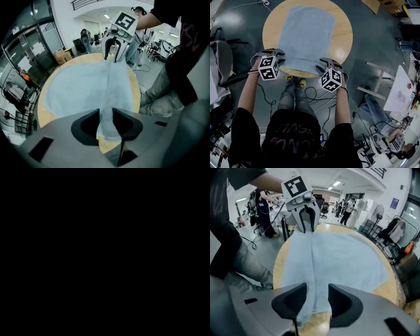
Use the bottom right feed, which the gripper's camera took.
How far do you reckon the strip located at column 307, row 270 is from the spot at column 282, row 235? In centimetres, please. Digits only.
177.4

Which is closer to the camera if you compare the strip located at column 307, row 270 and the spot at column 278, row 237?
strip located at column 307, row 270

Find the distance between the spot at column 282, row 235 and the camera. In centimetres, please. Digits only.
156.3

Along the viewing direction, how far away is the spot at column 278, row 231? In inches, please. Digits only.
67.4

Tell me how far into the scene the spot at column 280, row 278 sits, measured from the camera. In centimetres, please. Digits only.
12.6

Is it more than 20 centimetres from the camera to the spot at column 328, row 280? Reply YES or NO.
NO

